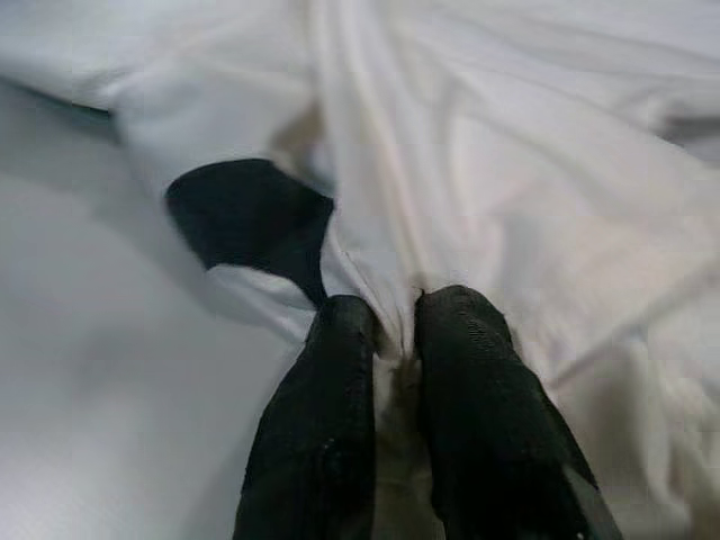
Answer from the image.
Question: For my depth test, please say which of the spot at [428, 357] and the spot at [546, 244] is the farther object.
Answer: the spot at [546, 244]

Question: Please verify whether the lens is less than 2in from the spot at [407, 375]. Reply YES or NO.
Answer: NO

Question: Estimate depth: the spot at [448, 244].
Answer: 4.1in

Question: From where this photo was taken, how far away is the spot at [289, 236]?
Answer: 4.1in

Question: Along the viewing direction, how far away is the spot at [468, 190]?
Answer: 4.4in

